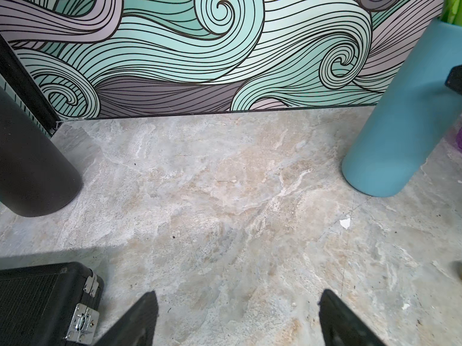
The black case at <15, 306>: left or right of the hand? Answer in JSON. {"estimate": "left"}
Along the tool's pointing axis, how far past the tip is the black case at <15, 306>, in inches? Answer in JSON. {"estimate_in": 2.1}
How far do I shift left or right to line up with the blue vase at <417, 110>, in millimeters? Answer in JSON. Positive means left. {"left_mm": -212}
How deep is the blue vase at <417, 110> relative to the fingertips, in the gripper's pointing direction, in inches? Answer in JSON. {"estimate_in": 7.2}
